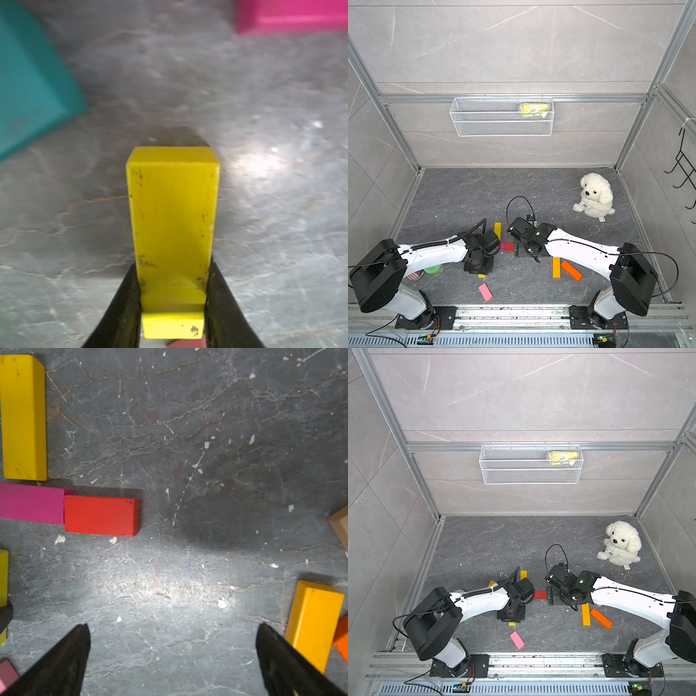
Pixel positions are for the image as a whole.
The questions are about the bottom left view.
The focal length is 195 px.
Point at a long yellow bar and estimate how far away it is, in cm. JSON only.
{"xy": [23, 417], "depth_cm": 15.7}
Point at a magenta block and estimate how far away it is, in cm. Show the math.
Location: (31, 503)
Opposite edges: (32, 521), (36, 486)
Size in the image = √((36 − 32)² + (521 − 486)²) = 35 px
Actual size ≈ 2.8 cm
Depth = focal length × actual size ÷ size in the image = 195 × 2.8 ÷ 35 = 15.6 cm
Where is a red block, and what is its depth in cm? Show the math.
Location: (100, 515)
Opposite edges: (64, 514), (138, 518)
Size in the image = √((138 − 64)² + (518 − 514)²) = 74 px
Actual size ≈ 6.2 cm
Depth = focal length × actual size ÷ size in the image = 195 × 6.2 ÷ 74 = 16.3 cm
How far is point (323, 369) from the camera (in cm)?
15.0
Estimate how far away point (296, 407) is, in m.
0.154
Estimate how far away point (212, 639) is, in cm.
18.1
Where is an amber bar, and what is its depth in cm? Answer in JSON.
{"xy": [311, 624], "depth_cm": 15.7}
